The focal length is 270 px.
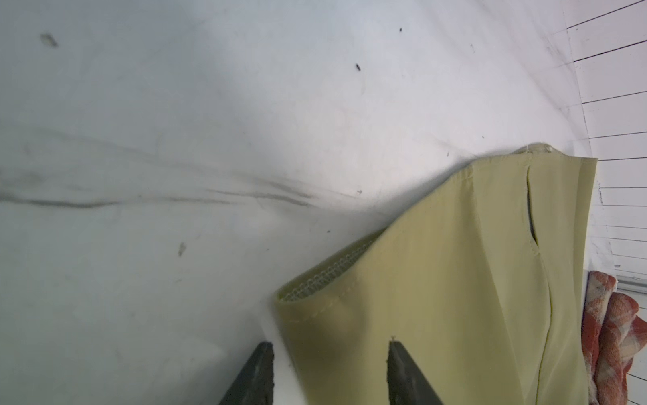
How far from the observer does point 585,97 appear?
0.418 meters

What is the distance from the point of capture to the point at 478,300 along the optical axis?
0.600ft

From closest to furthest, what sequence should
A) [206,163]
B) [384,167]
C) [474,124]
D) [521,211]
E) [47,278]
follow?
1. [47,278]
2. [206,163]
3. [384,167]
4. [474,124]
5. [521,211]

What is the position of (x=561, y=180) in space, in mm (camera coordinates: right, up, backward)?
(275, 24, -316)

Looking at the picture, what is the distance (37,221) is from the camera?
0.061m

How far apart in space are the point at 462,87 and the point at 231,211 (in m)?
0.172

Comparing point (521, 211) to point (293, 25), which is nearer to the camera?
point (293, 25)

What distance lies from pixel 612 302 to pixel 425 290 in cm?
51.8

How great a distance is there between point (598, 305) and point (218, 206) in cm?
60.1

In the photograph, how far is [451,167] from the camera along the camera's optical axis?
0.177 metres

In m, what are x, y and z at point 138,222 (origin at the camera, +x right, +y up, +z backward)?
(-0.051, -0.005, -0.073)

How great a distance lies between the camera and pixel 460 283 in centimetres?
17.4

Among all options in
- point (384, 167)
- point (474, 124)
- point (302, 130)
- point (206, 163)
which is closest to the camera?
point (206, 163)

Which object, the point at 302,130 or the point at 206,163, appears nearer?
the point at 206,163

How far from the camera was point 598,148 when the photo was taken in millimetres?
471

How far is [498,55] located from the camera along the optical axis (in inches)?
8.54

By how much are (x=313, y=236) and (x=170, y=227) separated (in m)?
0.052

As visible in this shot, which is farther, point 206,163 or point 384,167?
point 384,167

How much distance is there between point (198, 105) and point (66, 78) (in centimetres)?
3.0

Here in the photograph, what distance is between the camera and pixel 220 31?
0.085 m

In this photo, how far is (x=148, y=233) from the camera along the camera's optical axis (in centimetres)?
7.5

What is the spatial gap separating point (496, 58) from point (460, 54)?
0.197 ft

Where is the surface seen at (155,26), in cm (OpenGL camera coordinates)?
(-4.7, 4.6, -7.4)
